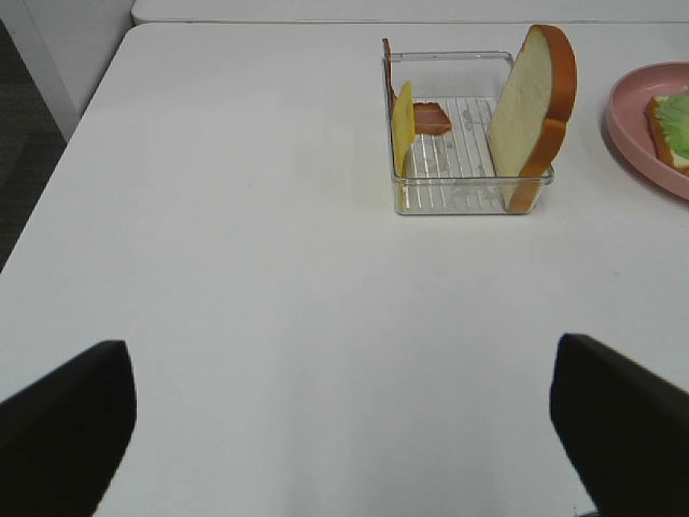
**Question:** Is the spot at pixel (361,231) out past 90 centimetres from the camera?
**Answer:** no

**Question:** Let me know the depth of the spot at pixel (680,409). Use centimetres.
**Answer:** 8.6 centimetres or so.

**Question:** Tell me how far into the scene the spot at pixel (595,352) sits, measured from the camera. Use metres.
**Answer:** It's roughly 0.106 metres from the lens.

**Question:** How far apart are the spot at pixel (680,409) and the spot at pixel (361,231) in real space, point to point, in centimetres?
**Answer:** Looks like 38.2 centimetres.

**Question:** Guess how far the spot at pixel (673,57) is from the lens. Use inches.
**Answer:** Somewhere near 25.0 inches.

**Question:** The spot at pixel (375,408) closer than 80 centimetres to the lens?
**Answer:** yes

